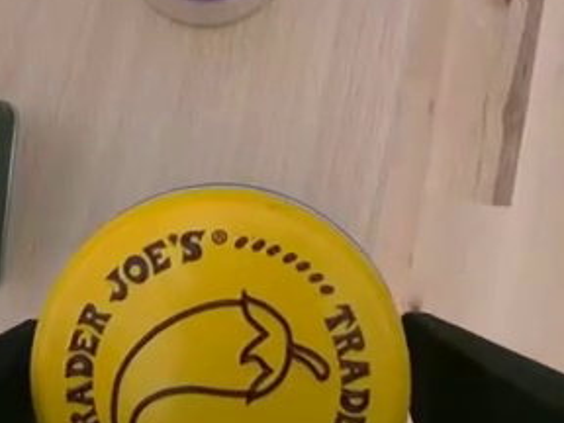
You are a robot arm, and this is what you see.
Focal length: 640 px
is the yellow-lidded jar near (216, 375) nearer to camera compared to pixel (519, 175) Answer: Yes.
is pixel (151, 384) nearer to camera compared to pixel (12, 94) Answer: Yes.
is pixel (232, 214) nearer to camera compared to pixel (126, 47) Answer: Yes.
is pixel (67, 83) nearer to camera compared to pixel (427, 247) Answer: Yes.
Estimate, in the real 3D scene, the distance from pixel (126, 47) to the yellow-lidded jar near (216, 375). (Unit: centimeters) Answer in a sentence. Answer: The distance of pixel (126, 47) from the yellow-lidded jar near (216, 375) is about 13.5 centimeters.
